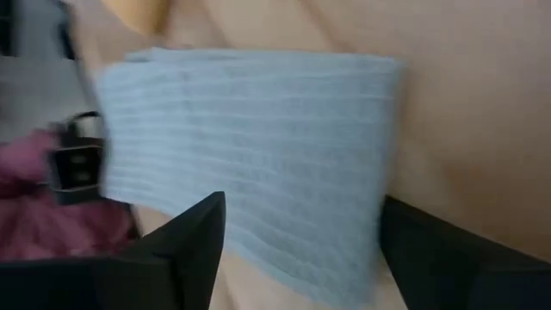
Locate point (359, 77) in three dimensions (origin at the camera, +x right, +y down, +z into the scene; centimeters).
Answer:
(2.8, -2.8, 9.6)

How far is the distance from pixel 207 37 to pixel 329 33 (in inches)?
2.83

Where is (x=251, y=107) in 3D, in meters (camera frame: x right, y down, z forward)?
(-0.012, -0.024, 0.131)

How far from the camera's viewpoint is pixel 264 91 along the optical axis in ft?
0.409

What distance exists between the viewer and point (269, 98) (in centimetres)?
12.4

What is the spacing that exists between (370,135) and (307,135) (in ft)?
0.085

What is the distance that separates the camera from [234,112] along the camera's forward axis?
0.455 ft

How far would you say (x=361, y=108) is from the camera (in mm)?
98

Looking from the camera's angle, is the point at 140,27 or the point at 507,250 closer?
the point at 507,250

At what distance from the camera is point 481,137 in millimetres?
80

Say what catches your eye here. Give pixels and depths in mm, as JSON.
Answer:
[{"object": "folded grey cloth", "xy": [257, 147], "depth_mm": 132}]

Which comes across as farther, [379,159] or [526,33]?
[379,159]

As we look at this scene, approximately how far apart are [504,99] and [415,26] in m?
0.033

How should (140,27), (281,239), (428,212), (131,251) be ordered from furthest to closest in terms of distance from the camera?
(140,27) → (281,239) → (428,212) → (131,251)

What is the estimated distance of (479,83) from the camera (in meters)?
0.078

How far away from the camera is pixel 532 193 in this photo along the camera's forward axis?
0.074 m

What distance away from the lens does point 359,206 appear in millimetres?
104
